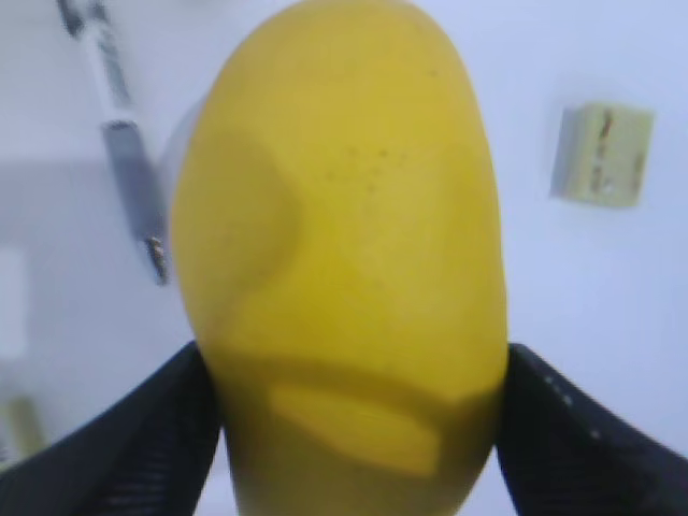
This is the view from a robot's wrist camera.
**Question:** In the camera's view, would moving the gripper a little to the left bring it sideways nearer to the yellow eraser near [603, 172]?
a) no
b) yes
**Answer:** a

**Question:** Is a small rightward camera yaw a good way to centre the yellow eraser?
a) no
b) yes
**Answer:** b

